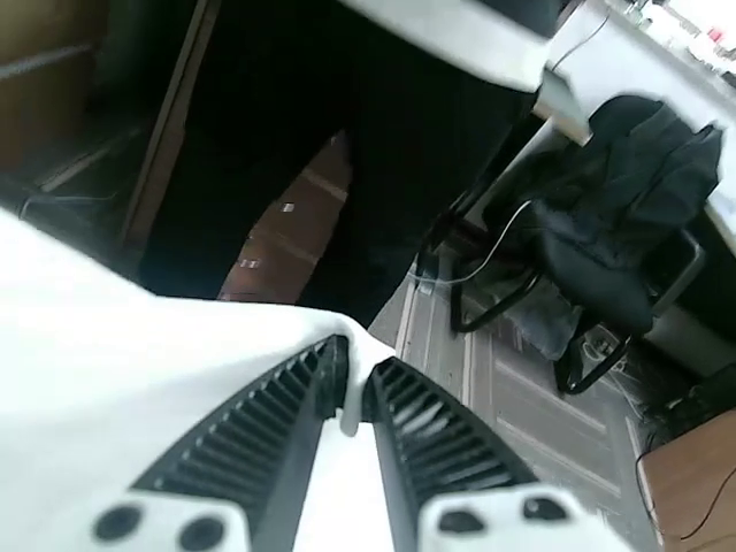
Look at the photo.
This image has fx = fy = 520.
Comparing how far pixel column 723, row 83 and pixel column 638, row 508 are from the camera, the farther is pixel column 723, row 83.
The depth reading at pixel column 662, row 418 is 1.7 meters.
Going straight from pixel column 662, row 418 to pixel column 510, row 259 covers 0.7 meters.
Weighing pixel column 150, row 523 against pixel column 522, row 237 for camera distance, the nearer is pixel column 150, row 523.
